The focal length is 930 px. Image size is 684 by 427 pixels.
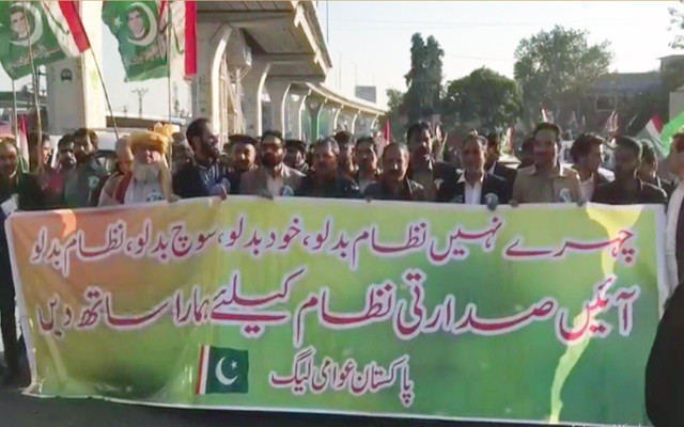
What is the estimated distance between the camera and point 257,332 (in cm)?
478

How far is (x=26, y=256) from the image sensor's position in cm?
527

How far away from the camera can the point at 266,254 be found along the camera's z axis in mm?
4797

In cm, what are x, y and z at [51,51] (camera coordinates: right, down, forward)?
(-280, -156, 896)

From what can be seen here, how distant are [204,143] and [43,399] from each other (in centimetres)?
197

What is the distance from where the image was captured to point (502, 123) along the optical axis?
5762 cm

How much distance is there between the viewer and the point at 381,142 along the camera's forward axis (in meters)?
12.0

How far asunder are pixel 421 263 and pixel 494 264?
365mm

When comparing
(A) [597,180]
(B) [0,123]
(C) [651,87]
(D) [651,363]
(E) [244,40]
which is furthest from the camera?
(C) [651,87]

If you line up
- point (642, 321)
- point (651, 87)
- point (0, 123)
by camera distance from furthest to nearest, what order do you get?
point (651, 87), point (0, 123), point (642, 321)

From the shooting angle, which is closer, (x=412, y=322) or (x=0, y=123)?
(x=412, y=322)

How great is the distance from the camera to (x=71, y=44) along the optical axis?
936 cm

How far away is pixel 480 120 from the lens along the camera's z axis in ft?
190

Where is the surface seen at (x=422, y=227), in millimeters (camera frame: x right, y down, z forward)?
(411, 73, 4727)

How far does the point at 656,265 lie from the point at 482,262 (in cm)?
85

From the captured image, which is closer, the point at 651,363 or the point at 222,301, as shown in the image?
the point at 651,363

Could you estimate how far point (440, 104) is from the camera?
62.4 m

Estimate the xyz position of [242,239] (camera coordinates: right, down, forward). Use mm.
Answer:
(-518, 136, 4812)

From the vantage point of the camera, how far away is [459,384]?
4688 millimetres

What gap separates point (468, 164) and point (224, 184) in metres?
1.53

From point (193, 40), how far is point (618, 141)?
21.0ft

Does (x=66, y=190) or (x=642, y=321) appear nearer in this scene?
(x=642, y=321)

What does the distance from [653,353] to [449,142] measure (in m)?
9.61
